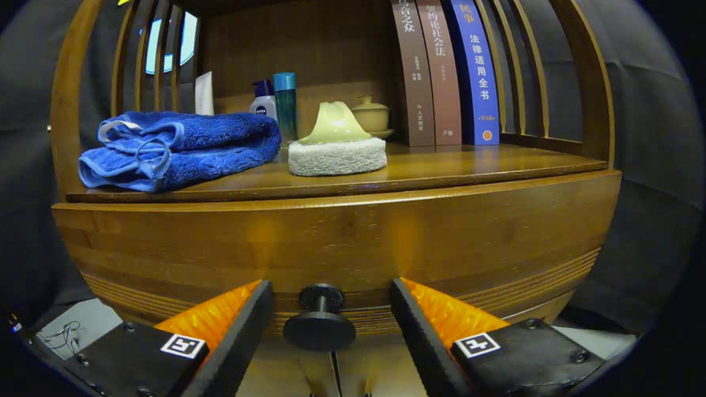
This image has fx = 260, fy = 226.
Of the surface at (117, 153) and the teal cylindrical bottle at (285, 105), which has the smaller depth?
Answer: the surface at (117, 153)
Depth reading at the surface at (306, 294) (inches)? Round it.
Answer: 5 in
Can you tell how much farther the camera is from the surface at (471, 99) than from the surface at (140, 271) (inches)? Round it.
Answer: 6 in
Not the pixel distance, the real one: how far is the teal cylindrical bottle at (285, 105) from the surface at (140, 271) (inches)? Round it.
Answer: 13 in
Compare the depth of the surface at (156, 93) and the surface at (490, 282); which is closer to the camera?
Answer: the surface at (490, 282)
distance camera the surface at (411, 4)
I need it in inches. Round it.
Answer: 10 in
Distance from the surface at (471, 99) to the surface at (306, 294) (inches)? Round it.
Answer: 12 in
